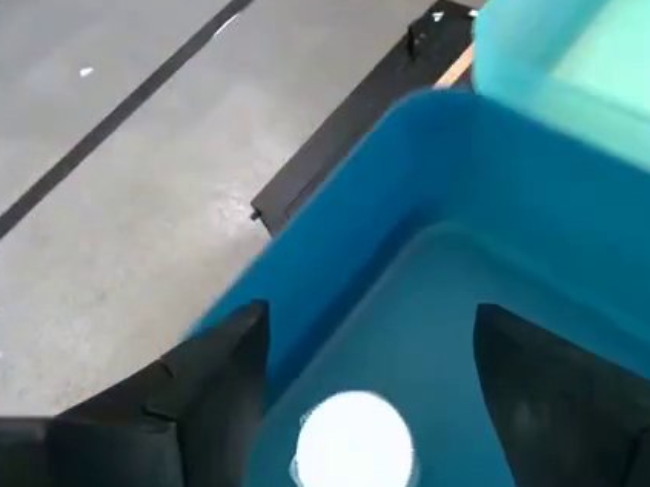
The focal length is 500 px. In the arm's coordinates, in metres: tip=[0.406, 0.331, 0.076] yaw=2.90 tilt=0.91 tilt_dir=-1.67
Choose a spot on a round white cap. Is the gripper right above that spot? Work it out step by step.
Round white cap: pixel (355, 450)
Where the gripper would land: (400, 404)
Error right in the image ~ -0.008 m
Error up in the image ~ -0.024 m
Image right, in the arm's axes = (cos(yaw), sin(yaw)) = (cos(2.90), sin(2.90)) = (-0.971, 0.239)
Image up, in the arm's axes = (-sin(yaw), cos(yaw)) = (-0.239, -0.971)
Move = error right * image right + error up * image up = -0.008 * (-0.971, 0.239) + (-0.024) * (-0.239, -0.971) = (0.014, 0.021) m
New position = tip + move = (0.406, 0.331) + (0.014, 0.021) = (0.420, 0.352) m
Distance to move = sqrt(0.014**2 + 0.021**2) = 0.025 m
Lined up (within 0.02 m)? 0.025 >= 0.02, so no
